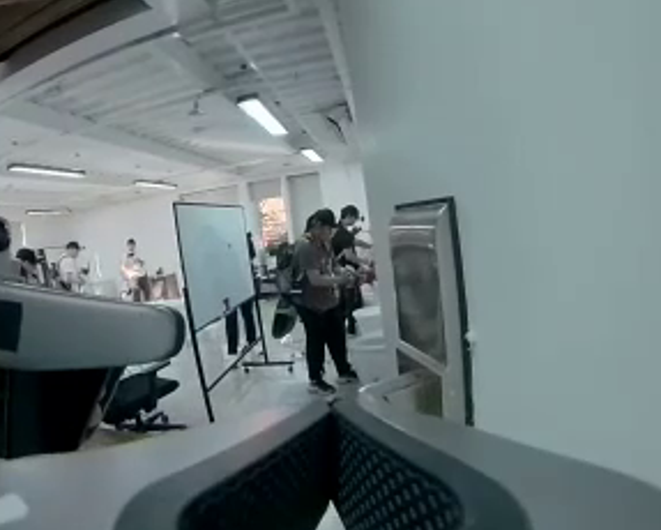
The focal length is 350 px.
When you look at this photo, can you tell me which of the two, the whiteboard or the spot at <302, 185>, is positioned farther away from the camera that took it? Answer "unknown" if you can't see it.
spot at <302, 185>

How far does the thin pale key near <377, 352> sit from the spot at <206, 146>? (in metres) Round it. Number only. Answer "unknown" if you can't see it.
unknown

